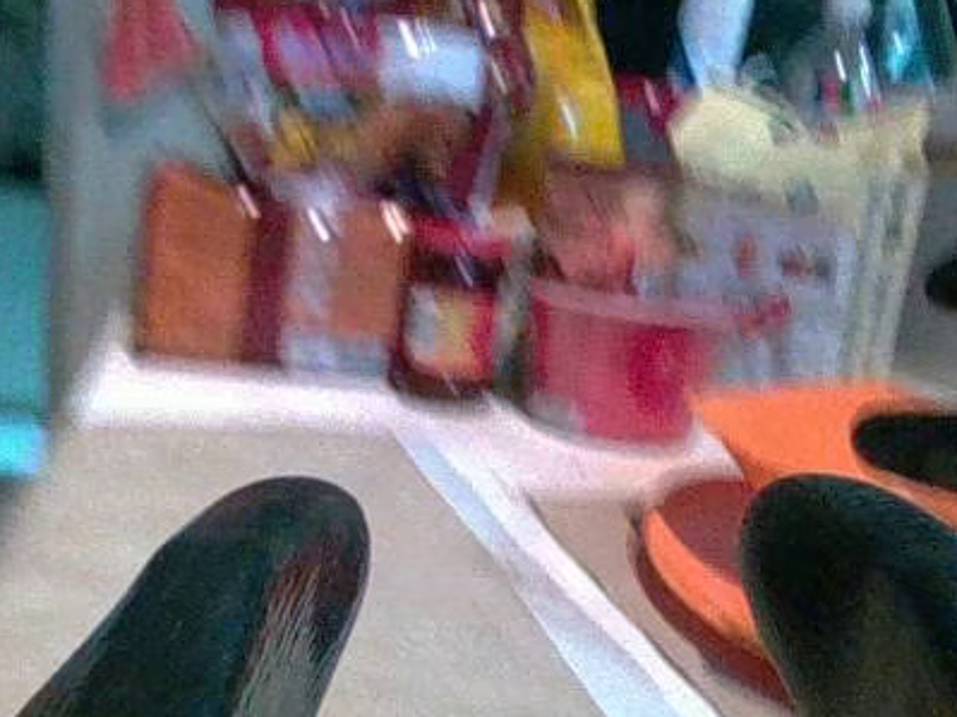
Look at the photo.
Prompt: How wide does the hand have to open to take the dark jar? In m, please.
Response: Close to 0.057 m.

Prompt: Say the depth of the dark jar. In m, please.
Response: About 0.568 m from the camera.

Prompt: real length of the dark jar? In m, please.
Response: About 0.105 m, I think.

